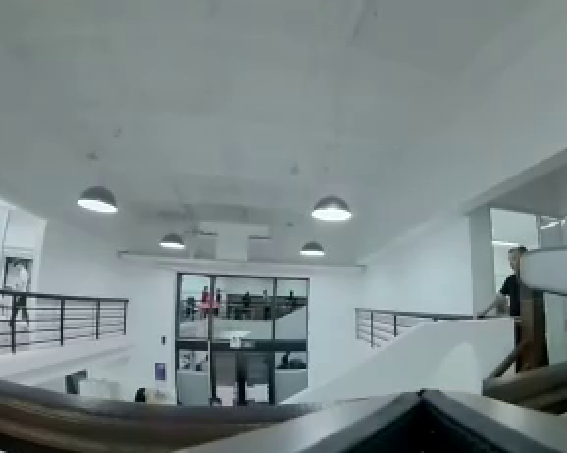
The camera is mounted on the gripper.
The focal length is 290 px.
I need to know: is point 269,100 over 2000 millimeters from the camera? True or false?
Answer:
true
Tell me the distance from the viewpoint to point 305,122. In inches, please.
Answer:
157.4 inches
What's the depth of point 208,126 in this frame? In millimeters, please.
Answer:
4357 millimeters
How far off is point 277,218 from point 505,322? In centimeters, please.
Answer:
538.2 centimeters
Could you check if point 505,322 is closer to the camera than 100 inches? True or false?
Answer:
true
